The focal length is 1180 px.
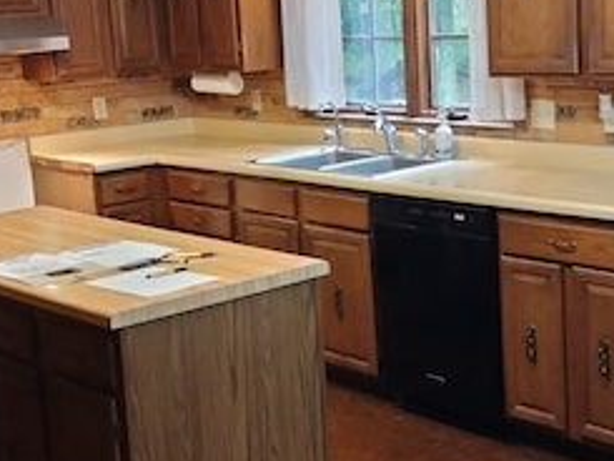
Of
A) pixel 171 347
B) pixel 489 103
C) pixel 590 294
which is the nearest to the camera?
pixel 171 347

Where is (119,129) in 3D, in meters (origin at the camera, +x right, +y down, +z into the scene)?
(-0.96, -0.52, 6.12)

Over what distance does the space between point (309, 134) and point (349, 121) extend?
0.86 ft

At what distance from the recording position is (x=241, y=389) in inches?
115

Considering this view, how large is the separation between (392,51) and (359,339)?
1.37 meters

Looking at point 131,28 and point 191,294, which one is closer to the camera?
point 191,294

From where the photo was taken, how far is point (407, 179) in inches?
171

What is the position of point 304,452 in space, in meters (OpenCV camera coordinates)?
(0.00, 0.57, 3.07)

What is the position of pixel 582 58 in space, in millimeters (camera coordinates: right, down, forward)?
(920, -573, 3897)

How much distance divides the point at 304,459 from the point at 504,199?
47.7 inches

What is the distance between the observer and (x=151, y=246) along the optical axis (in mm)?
3333

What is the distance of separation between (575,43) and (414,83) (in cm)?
119

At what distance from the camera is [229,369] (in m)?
2.89

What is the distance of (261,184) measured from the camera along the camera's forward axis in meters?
4.90

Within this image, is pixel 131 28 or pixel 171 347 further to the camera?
pixel 131 28

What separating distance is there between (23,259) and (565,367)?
172cm

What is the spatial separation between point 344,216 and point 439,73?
87 cm

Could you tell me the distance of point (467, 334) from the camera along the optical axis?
4103 mm

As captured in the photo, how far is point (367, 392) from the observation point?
4657 mm

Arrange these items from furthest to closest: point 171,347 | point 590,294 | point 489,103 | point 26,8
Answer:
point 26,8
point 489,103
point 590,294
point 171,347

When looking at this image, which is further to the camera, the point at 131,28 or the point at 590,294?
the point at 131,28

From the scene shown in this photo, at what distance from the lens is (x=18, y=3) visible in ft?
17.8

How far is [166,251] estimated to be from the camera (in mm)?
3252
